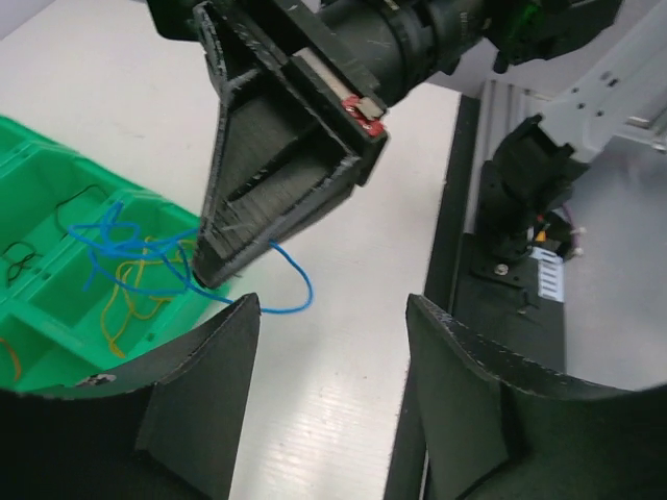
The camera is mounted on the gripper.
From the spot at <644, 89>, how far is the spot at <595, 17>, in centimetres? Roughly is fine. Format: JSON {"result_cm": 19}
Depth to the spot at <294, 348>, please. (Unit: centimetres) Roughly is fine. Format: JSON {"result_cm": 42}
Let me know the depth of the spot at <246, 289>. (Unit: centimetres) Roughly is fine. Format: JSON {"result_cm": 45}
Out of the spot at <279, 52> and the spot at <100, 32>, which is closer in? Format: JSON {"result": "spot at <279, 52>"}
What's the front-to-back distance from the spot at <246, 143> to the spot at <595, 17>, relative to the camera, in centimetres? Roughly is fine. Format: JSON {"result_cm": 4}
